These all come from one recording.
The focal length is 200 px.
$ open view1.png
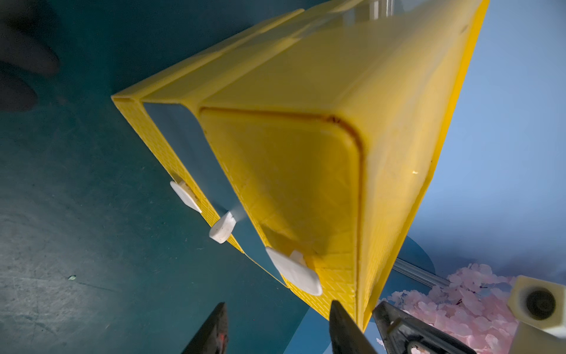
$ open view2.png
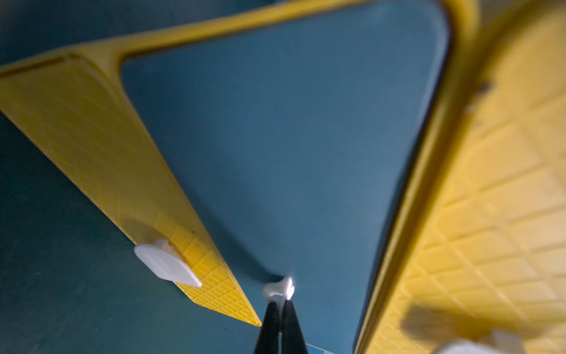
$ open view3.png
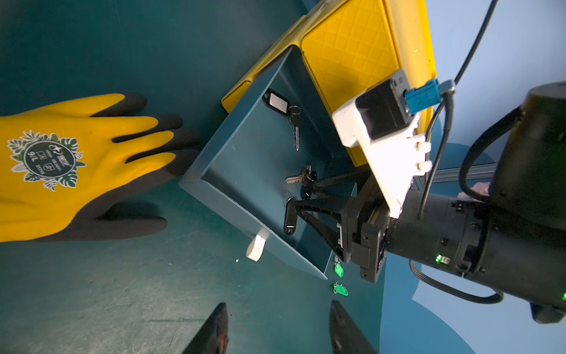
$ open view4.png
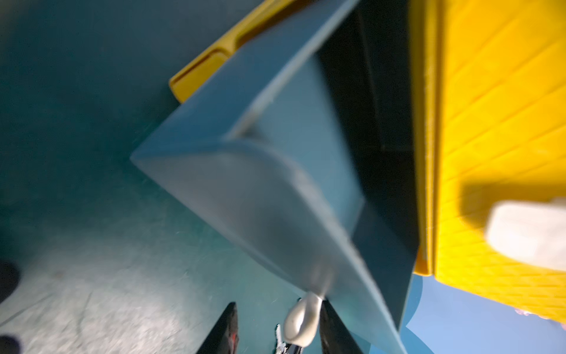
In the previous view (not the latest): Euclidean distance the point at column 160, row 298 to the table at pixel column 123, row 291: 3.8 cm
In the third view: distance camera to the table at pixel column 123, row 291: 20.1 cm
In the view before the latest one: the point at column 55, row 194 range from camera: 15.1 cm
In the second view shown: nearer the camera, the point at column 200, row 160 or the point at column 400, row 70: the point at column 400, row 70
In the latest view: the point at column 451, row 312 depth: 60.3 cm
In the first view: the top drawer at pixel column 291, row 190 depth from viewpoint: 7.4 cm
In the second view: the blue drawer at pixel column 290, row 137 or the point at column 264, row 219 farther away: the point at column 264, row 219
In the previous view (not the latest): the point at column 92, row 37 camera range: 19.5 cm
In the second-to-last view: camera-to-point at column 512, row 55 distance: 45.7 cm
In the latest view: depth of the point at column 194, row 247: 16.3 cm
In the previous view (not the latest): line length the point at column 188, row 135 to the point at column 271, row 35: 27.0 cm
